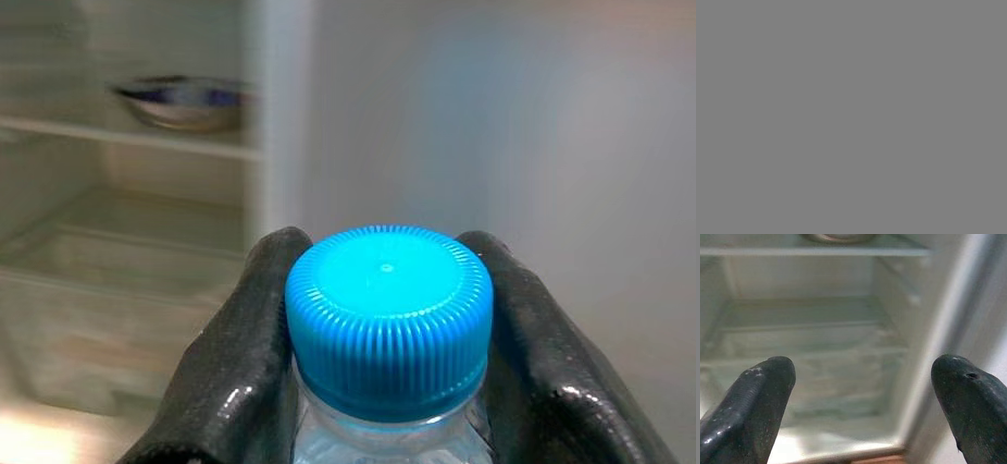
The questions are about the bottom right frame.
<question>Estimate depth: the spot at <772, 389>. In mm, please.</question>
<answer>From the viewpoint of this photo, the spot at <772, 389> is 74 mm away.</answer>
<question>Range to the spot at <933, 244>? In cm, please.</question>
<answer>The spot at <933, 244> appears at a camera distance of 33.3 cm.</answer>
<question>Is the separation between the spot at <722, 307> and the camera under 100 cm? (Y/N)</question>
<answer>Y</answer>
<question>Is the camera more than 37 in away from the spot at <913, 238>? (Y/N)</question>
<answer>N</answer>
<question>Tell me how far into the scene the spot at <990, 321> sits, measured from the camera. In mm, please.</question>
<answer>The camera sees the spot at <990, 321> at a depth of 275 mm.</answer>
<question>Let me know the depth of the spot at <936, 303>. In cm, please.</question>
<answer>The z-distance from the camera to the spot at <936, 303> is 33.8 cm.</answer>
